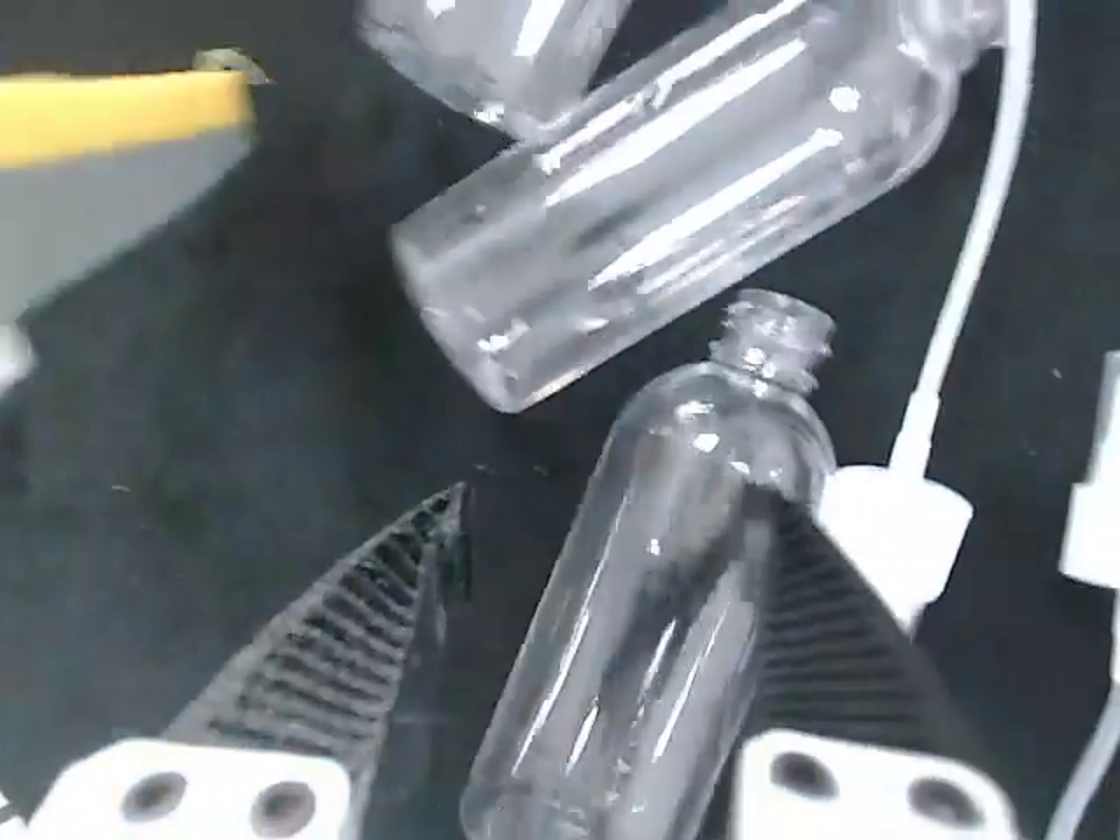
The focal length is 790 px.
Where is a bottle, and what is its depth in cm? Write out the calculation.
Pixel: (779, 118)
Opposite edges: (648, 58), (773, 258)
Apparent size = √((773 - 648)² + (258 - 58)²) = 236 px
Physical size ≈ 4.1 cm
Distance from the camera = focal length · physical size / apparent size = 790 · 4.1 / 236 = 13.7 cm
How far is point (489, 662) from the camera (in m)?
0.169
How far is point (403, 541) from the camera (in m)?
0.112
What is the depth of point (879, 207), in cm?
14.8
